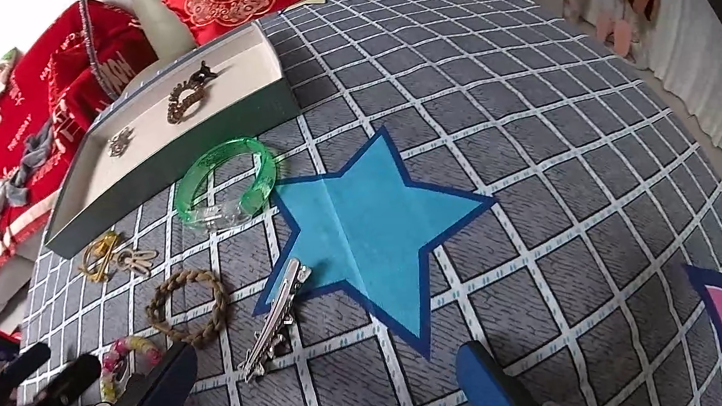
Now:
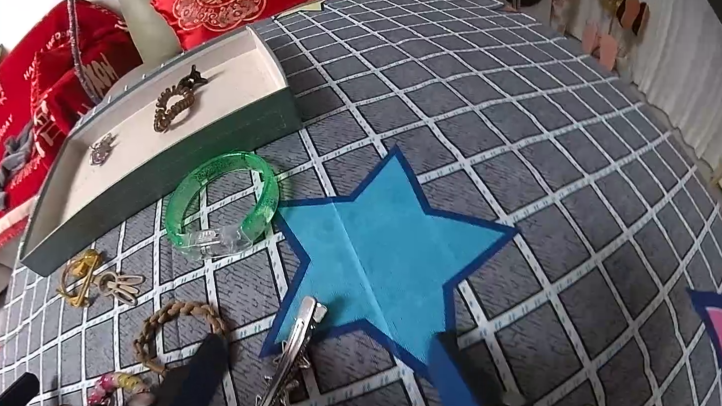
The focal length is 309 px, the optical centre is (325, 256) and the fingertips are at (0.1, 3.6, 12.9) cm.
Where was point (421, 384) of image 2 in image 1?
[394, 340]
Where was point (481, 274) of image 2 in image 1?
[456, 240]
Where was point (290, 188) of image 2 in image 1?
[286, 168]
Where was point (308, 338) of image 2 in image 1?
[292, 298]
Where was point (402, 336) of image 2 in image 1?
[378, 296]
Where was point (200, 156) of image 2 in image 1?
[207, 143]
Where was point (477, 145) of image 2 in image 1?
[460, 123]
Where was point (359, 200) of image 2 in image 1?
[346, 176]
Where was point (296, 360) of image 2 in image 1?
[280, 318]
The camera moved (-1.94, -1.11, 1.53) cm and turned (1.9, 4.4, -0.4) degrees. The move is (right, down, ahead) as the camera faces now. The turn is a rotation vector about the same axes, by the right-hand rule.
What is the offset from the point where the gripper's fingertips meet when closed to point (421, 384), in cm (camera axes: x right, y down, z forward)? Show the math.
Same point in image 1: (394, 340)
Lens distortion: too large to triangulate
Depth ≈ 11.4 cm
Right of the camera ≈ 3.9 cm
Down from the camera ≈ 5.2 cm
Offset = (right, down, depth) - fingertips = (3.9, 5.2, 11.4) - (0.1, 3.6, 12.9) = (3.8, 1.6, -1.5) cm
Would closing now pinch that exact spot? maybe
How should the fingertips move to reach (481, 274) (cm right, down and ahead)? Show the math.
Same point in image 1: (456, 240)
Lens distortion: too large to triangulate
Depth ≈ 13.0 cm
Right of the camera ≈ 7.2 cm
Down from the camera ≈ 0.8 cm
Offset = (right, down, depth) - fingertips = (7.2, 0.8, 13.0) - (0.1, 3.6, 12.9) = (7.1, -2.8, 0.1) cm
Would closing now pinch that exact spot? no
